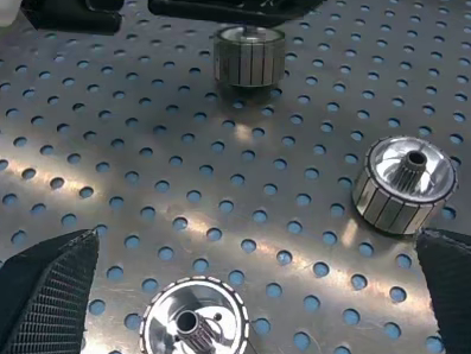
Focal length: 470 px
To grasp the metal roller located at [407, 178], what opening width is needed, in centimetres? 3.5cm
